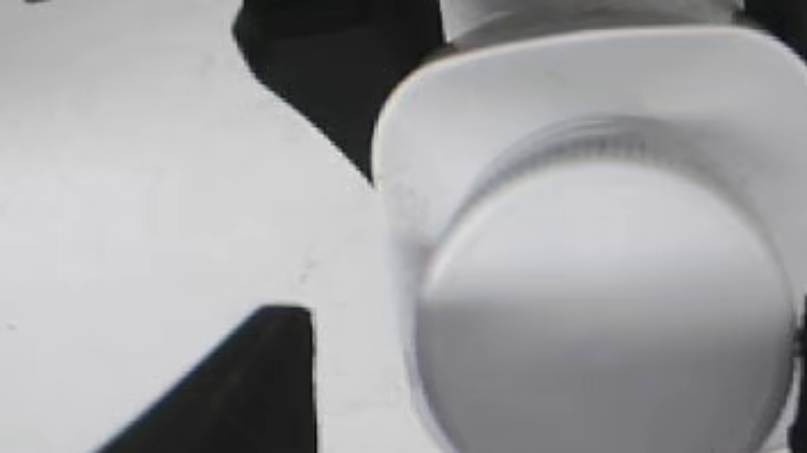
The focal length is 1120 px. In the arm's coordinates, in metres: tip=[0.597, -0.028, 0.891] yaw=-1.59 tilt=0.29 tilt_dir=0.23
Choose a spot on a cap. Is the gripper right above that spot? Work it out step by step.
Cap: pixel (602, 356)
Spot straight below the gripper: (560, 386)
Gap right in the image ~ 0.005 m
Gap up in the image ~ 0.009 m
Image right, in the arm's axes = (cos(yaw), sin(yaw)) = (cos(-1.59), sin(-1.59)) = (-0.019, -1.000)
Image up, in the arm's axes = (-sin(yaw), cos(yaw)) = (1.000, -0.019)
Move = gap right * image right + gap up * image up = 0.005 * (-0.019, -1.000) + 0.009 * (1.000, -0.019) = (0.009, -0.005) m
Goal = tip + move = (0.597, -0.028) + (0.009, -0.005) = (0.606, -0.033) m
Distance to move = sqrt(0.009**2 + (-0.005)**2) = 0.010 m
Lined up (within 0.02 m)? 0.010 < 0.02, so yes
